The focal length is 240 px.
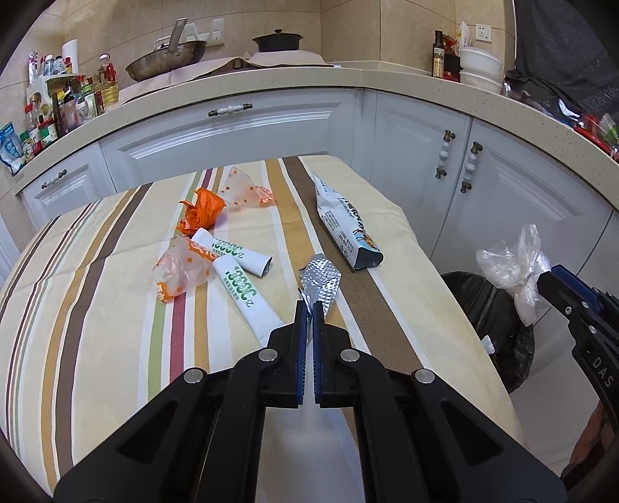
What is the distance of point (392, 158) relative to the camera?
631mm

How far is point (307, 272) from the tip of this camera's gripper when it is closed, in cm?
3.9

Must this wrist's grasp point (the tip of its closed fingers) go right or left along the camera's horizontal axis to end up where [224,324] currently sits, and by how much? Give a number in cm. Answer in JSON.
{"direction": "left", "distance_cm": 6.3}

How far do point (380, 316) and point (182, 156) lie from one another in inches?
24.94

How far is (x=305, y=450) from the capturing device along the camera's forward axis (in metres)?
0.099

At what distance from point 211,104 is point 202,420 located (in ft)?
2.142

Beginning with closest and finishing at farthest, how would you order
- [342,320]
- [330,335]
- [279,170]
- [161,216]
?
[330,335] < [342,320] < [161,216] < [279,170]

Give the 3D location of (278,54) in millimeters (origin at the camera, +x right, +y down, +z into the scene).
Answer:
(-106, -652, 594)

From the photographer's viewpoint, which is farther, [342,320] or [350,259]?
[350,259]

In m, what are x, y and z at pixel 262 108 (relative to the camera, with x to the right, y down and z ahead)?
(-0.132, -0.386, 0.559)

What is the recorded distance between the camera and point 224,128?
557 millimetres

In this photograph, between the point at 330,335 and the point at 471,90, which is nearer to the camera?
the point at 330,335

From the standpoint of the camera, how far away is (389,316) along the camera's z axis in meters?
0.166

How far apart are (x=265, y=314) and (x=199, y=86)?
580mm

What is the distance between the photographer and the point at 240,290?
174mm

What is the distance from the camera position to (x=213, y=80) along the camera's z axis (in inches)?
17.52

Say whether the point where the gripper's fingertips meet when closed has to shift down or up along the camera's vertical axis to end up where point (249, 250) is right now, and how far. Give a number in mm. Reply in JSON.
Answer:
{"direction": "up", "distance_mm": 35}

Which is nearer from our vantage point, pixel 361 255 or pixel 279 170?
pixel 361 255

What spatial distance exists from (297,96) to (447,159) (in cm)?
43.0

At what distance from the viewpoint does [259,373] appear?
0.227ft

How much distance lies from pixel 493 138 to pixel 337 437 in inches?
20.16

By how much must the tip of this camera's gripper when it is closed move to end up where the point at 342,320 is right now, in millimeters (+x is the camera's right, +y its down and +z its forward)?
(23, 15, 36)

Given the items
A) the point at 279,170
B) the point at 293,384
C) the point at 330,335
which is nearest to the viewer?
the point at 293,384

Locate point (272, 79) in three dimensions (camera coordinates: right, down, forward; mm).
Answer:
(-99, -445, 501)

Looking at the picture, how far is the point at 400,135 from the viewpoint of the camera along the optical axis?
1.855 ft

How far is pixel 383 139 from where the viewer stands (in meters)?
0.640

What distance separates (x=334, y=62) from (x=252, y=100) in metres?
0.631
